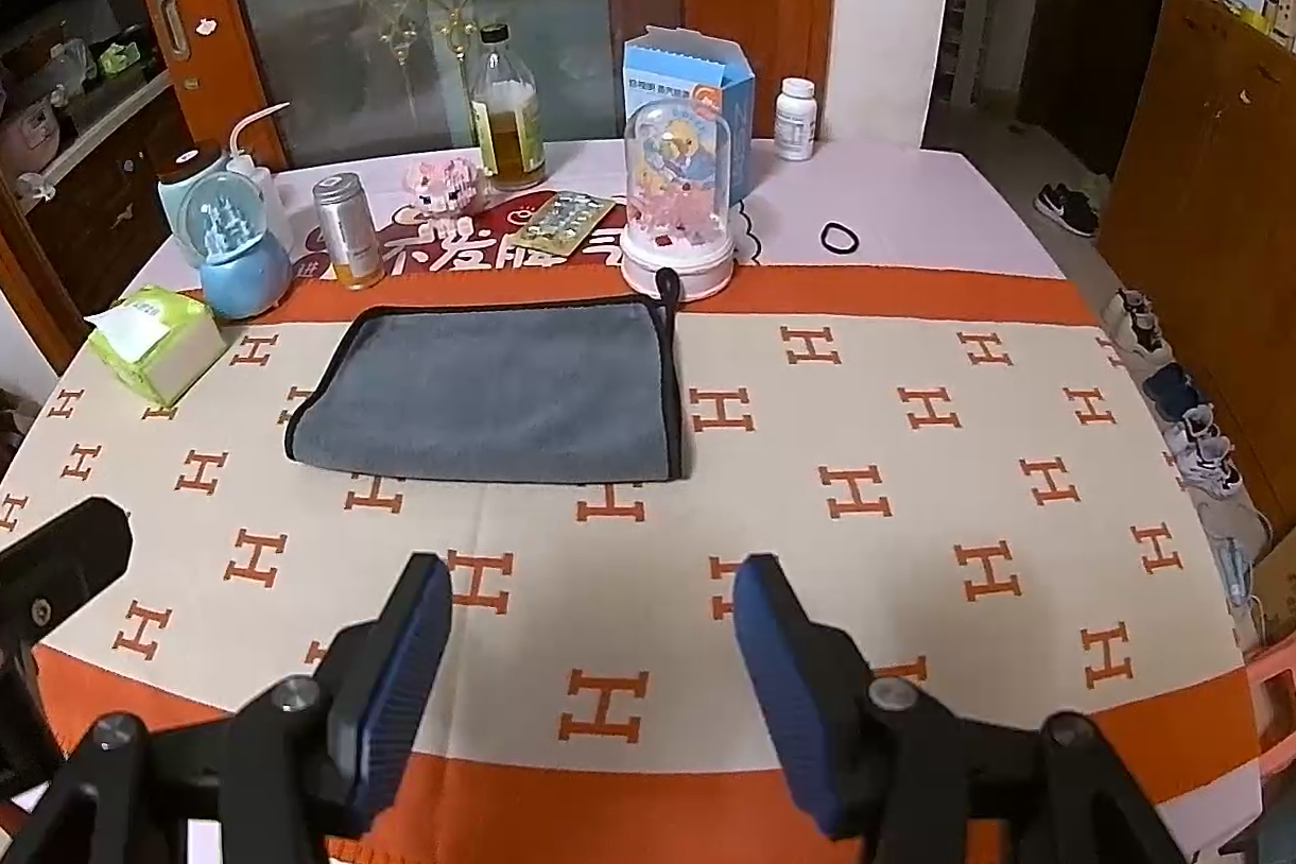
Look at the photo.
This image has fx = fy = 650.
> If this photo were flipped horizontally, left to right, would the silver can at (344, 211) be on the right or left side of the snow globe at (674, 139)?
right
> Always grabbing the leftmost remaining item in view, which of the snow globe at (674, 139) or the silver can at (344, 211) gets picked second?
the snow globe
